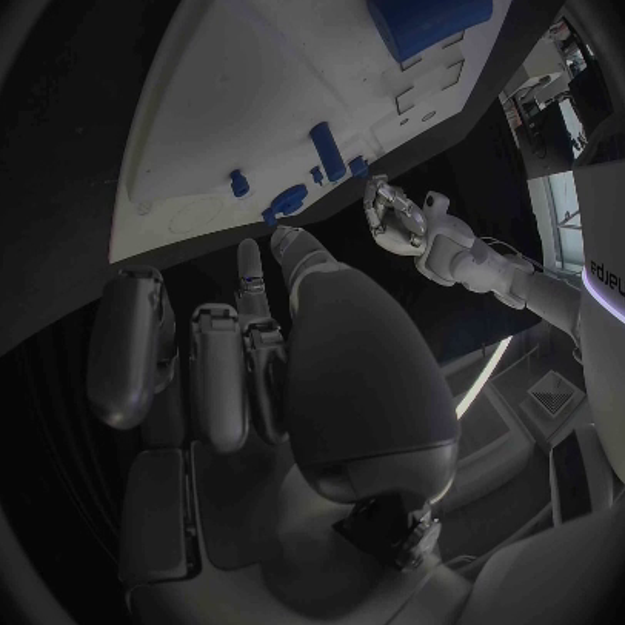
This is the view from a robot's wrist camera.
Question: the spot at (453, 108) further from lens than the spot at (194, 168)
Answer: Yep

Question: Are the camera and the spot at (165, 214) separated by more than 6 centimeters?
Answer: Yep

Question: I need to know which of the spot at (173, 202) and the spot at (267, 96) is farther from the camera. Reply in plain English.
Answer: The spot at (173, 202), it's more distant.

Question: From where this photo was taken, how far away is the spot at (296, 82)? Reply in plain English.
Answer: Roughly 8.3 centimeters from the viewpoint.

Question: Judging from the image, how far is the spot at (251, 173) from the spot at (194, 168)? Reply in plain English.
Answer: Around 5.5 centimeters, point to point.

